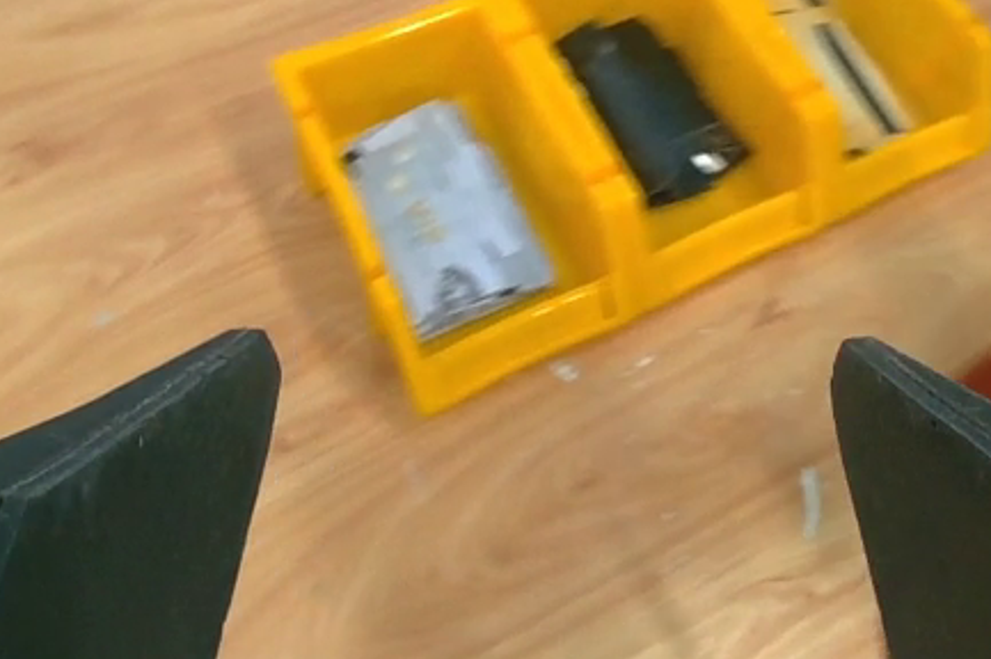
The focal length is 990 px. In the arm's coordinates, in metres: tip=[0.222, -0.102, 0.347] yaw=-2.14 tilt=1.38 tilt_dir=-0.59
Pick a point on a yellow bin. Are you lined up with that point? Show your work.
Yellow bin: at (468, 53)
Spot straight below the gripper: (470, 623)
Offset right in the image ≈ -0.019 m
Offset up in the image ≈ 0.276 m
Image right, in the arm's axes = (cos(yaw), sin(yaw)) = (cos(-2.14), sin(-2.14)) = (-0.539, -0.842)
Image up, in the arm's axes = (-sin(yaw), cos(yaw)) = (0.842, -0.539)
Move = offset right * image right + offset up * image up = -0.019 * (-0.539, -0.842) + 0.276 * (0.842, -0.539) = (0.243, -0.133) m
Goal = tip + move = (0.222, -0.102) + (0.243, -0.133) = (0.465, -0.235) m
Length of the move = sqrt(0.243^2 + (-0.133)^2) = 0.277 m
Lined up (within 0.02 m)? 0.277 >= 0.02, so no
